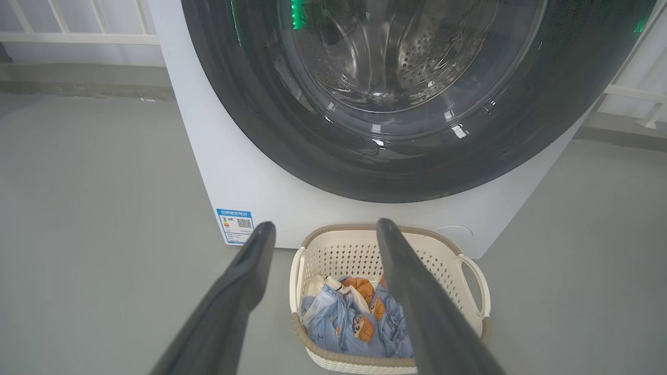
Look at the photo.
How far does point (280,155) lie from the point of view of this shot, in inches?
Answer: 14.6 inches
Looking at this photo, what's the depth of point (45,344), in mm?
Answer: 394 millimetres
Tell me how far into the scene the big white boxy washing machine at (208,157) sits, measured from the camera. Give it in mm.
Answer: 410 millimetres
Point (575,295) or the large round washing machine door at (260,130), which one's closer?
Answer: The large round washing machine door at (260,130)
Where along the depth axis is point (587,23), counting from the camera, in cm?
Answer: 24.4 centimetres
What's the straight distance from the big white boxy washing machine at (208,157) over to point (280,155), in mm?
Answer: 128 millimetres
